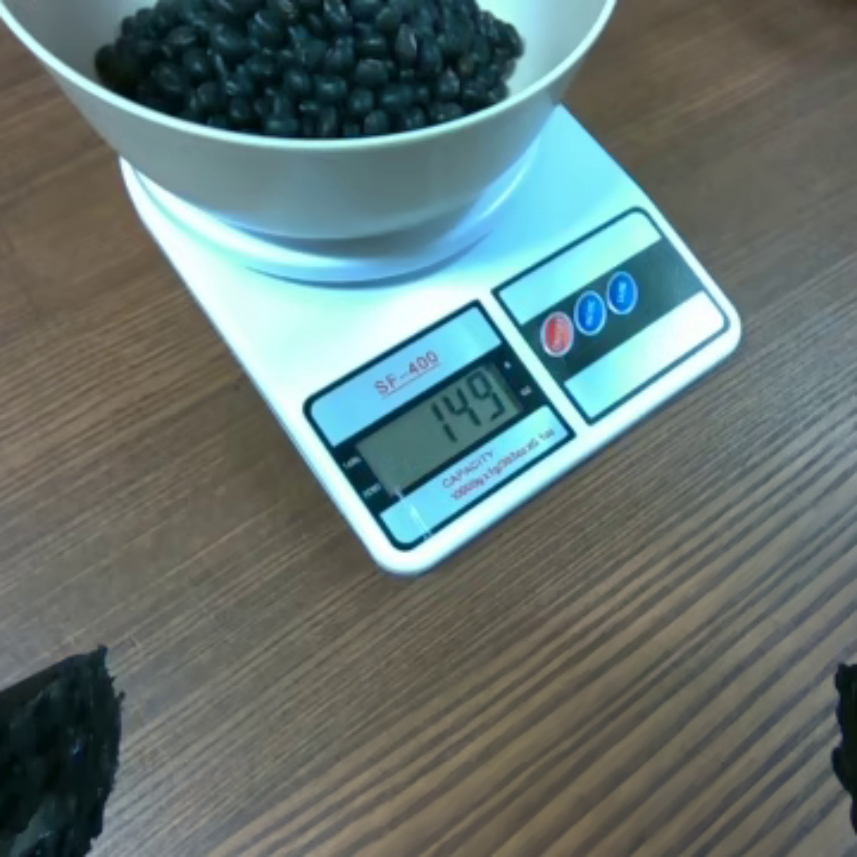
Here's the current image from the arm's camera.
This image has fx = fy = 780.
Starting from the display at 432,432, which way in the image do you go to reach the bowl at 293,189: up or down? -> up
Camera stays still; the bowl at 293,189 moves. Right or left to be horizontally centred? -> right
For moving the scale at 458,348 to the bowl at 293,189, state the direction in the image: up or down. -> up
